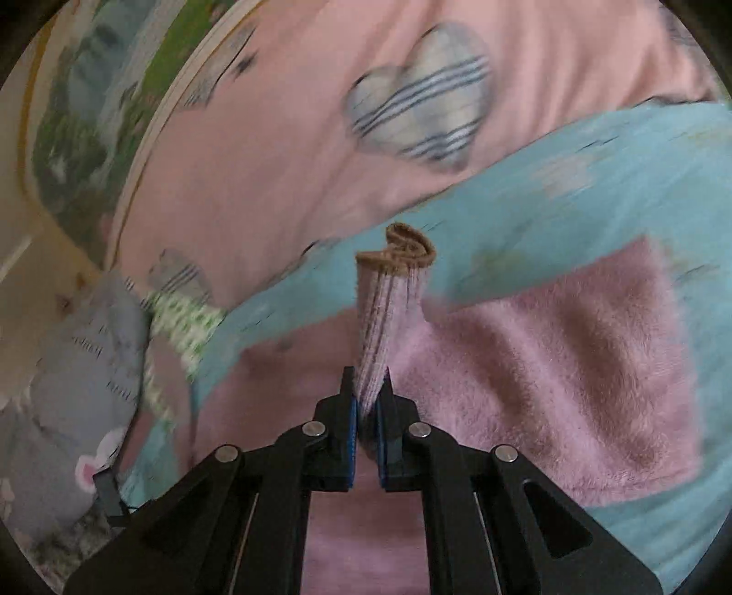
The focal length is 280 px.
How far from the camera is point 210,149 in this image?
1.041 ft

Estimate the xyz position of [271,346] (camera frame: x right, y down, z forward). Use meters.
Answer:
(-0.117, 0.055, 0.345)

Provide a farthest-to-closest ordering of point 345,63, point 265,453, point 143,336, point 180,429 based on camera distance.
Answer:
point 143,336
point 180,429
point 345,63
point 265,453

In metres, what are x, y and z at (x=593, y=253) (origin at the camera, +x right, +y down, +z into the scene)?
(0.181, -0.039, 0.165)

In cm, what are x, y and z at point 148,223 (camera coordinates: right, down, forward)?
(-42.5, -15.8, 42.4)

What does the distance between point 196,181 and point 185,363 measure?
415mm

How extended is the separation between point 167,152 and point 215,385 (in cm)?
42.3

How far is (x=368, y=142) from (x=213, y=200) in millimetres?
250

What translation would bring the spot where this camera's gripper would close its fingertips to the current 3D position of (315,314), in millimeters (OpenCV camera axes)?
(-63, -22, 233)

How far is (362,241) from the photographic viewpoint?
0.374 metres

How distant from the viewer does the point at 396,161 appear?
0.328 metres

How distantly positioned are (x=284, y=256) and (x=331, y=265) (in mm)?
113

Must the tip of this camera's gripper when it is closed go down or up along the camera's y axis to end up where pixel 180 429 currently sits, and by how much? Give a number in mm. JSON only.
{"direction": "down", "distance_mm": 209}

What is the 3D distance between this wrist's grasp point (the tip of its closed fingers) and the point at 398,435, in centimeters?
6.1

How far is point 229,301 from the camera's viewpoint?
56.9 centimetres

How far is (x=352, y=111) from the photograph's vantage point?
0.285 metres

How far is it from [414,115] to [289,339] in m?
0.309

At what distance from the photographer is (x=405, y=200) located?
362mm

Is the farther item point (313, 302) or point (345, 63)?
point (313, 302)

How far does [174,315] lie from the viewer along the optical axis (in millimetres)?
583

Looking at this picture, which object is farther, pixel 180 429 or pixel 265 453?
pixel 180 429

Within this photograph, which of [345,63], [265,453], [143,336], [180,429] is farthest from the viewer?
[143,336]

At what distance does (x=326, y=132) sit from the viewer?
0.304 meters

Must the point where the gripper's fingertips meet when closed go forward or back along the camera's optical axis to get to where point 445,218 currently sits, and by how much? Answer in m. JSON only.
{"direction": "forward", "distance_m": 0.170}

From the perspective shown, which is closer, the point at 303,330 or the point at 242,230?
the point at 303,330

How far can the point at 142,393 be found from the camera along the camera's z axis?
550 millimetres

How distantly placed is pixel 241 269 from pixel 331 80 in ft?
1.170
